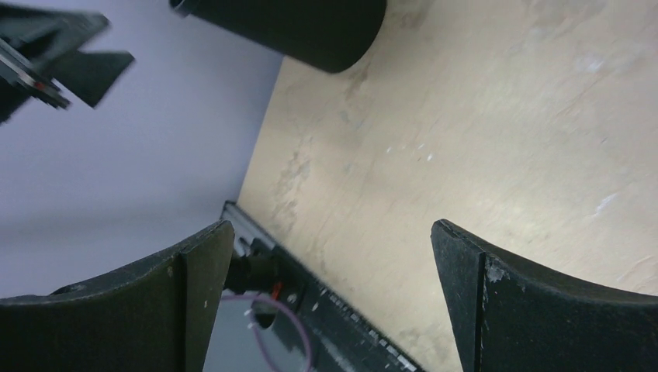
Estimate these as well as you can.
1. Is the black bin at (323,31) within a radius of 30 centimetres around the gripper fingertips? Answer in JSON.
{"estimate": false}
